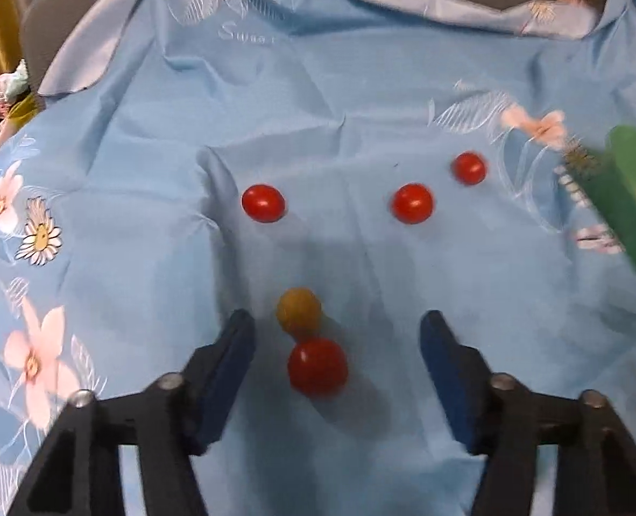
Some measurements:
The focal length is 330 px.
depth reading for the point at <359, 352> (m) = 0.182
proximity winner the point at <141, 234> vs the point at <534, 65> = point at <141, 234>
the point at <391, 187> observed depth (m) = 0.248
viewer distance to the point at <431, 188> (m) = 0.248
the point at <281, 158> depth value (m) = 0.245
